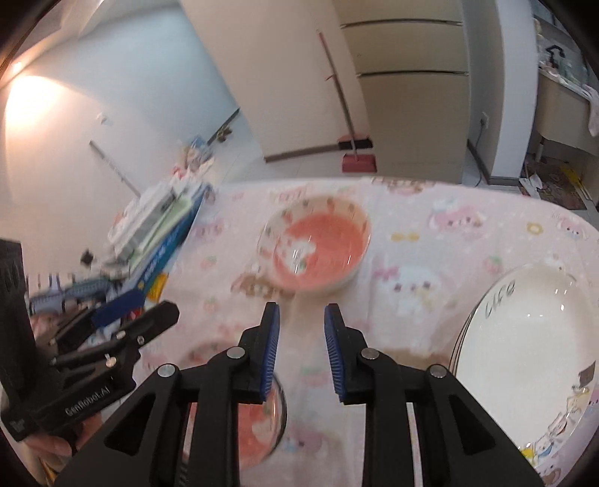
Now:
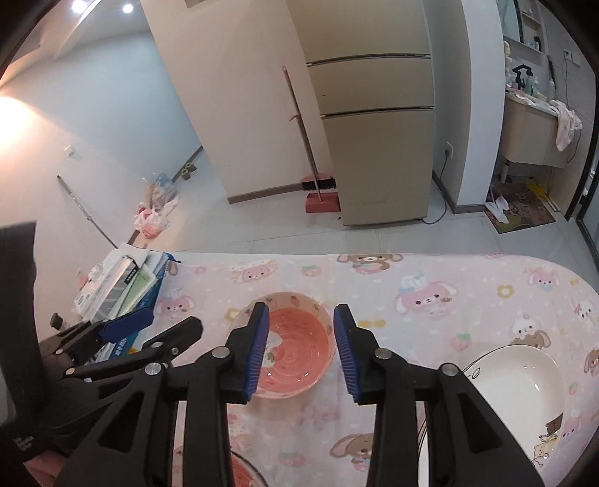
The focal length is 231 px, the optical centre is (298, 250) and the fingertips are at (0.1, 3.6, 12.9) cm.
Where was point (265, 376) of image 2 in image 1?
[297, 280]
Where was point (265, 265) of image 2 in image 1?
[302, 187]
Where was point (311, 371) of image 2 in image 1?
[344, 272]
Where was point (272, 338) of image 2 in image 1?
[305, 246]
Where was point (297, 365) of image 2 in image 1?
[330, 270]
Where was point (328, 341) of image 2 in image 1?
[363, 240]
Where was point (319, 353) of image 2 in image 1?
[351, 256]
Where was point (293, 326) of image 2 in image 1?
[326, 234]
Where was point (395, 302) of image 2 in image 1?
[429, 220]
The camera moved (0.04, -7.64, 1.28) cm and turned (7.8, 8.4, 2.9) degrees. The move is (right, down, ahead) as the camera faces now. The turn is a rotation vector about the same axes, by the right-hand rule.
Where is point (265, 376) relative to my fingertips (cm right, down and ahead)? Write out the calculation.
Same point in image 1: (297, 280)
Lens distortion: too large to triangulate
Estimated depth ~ 24.5 cm
Right of the camera ~ -3.9 cm
Down from the camera ~ 15.1 cm
Offset = (right, down, depth) - fingertips = (-3.9, 15.1, 24.5) - (0.1, 3.6, 12.9) = (-4.0, 11.5, 11.6) cm
Between the fingers? no
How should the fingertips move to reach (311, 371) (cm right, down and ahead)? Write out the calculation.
Same point in image 1: (344, 272)
Lens distortion: too large to triangulate
Estimated depth ~ 23.8 cm
Right of the camera ~ 1.5 cm
Down from the camera ~ 13.8 cm
Offset = (right, down, depth) - fingertips = (1.5, 13.8, 23.8) - (0.1, 3.6, 12.9) = (1.4, 10.2, 10.9) cm
Between the fingers? no
